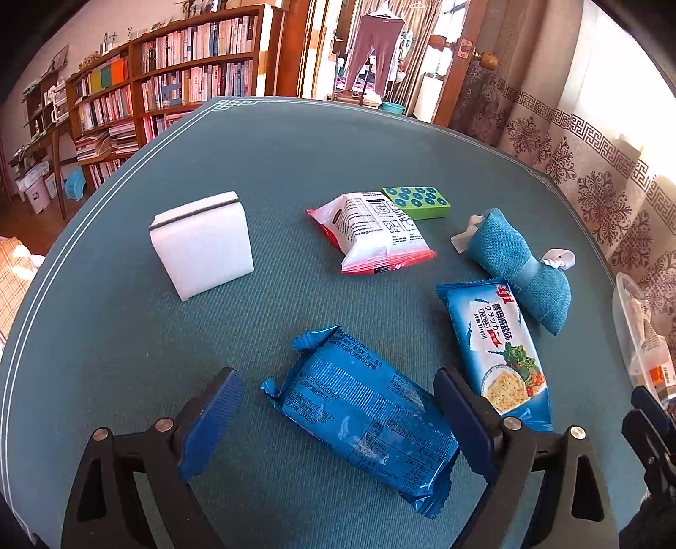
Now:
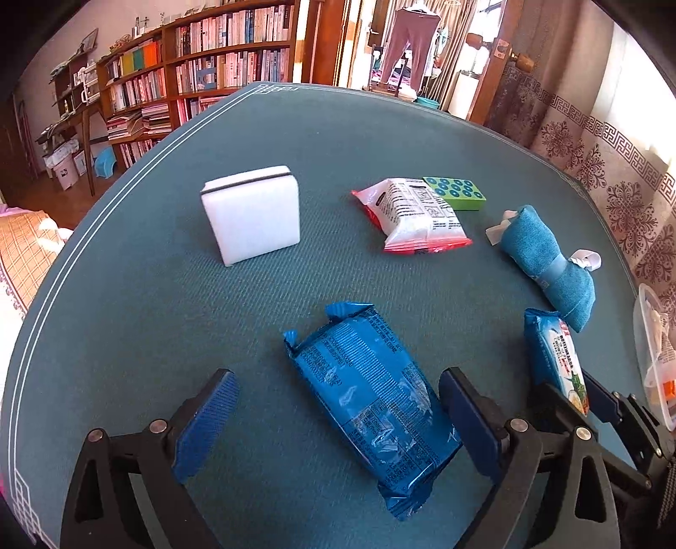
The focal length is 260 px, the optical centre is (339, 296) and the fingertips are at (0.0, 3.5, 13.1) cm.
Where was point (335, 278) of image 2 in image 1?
[292, 305]
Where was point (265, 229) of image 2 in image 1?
[217, 261]
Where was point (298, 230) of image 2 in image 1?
[252, 257]
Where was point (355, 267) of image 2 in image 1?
[312, 292]
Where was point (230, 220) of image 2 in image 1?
[180, 254]
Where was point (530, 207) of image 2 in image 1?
[497, 211]
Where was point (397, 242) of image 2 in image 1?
[355, 262]
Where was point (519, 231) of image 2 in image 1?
[486, 237]
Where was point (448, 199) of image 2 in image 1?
[409, 210]
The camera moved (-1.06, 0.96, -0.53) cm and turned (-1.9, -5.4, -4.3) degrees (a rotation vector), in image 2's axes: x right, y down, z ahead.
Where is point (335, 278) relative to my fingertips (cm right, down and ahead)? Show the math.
Same point in image 1: (292, 305)
Lens distortion: small
Corrected for the turn = (292, 305) rotated by (1.9, 5.4, 4.3) degrees = (317, 294)
Parallax in x = 317 - 335 = -18 px
Pixels from centre = 317 - 339 = -22 px
Depth = (focal length * move right - pixels from centre * move ahead) / parallax = (260 * (-1.06) - (-22) * (-0.53)) / (-18) = (-275.6 - 11.66) / (-18) = -287.26 / (-18) = 16.0 cm
Right of the camera = (x - centre x) * depth / focal length = (335 - 339) * 16.0 / 260 = -0.2 cm
Down from the camera = (y - centre y) * depth / focal length = (278 - 296) * 16.0 / 260 = -1.1 cm
Offset = (right, down, depth) - fingertips = (-0.2, -1.1, 16.0) - (0.0, 3.5, 13.1) = (-0.2, -4.6, 2.9) cm
Between the fingers? no
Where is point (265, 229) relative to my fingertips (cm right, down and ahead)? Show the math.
Same point in image 1: (217, 261)
Lens distortion: too large to triangulate
Depth ≈ 14.2 cm
Right of the camera ≈ -4.3 cm
Down from the camera ≈ -3.8 cm
Offset = (right, down, depth) - fingertips = (-4.3, -3.8, 14.2) - (0.0, 3.5, 13.1) = (-4.3, -7.3, 1.1) cm
Between the fingers? no
